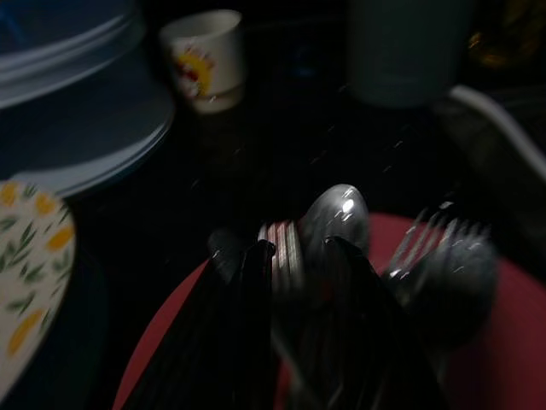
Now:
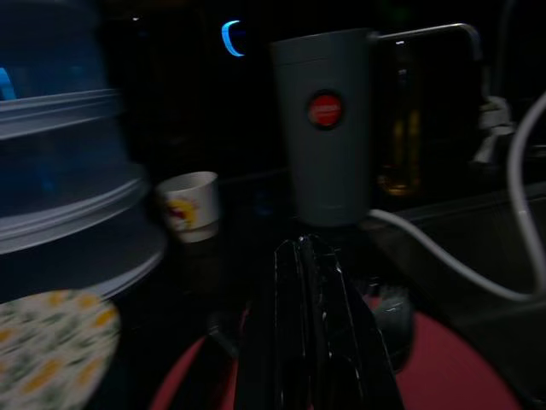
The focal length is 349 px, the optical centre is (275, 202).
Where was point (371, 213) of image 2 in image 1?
[452, 92]
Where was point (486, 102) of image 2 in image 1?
out of view
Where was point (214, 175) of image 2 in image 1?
[238, 18]
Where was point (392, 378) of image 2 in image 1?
on the gripper
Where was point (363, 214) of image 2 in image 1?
[441, 94]
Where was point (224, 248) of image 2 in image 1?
[248, 125]
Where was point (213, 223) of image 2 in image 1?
[235, 88]
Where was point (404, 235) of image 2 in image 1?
[490, 126]
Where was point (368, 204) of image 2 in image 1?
[452, 78]
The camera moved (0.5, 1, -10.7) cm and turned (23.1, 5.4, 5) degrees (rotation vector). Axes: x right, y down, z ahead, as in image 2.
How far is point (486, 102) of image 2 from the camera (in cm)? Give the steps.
Match in image 1: out of view, so can't triangulate
Depth by eye ~ 54.2 cm
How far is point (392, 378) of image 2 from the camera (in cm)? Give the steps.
Match in image 1: it moves with the camera, so can't triangulate
Depth by eye ~ 6.1 cm
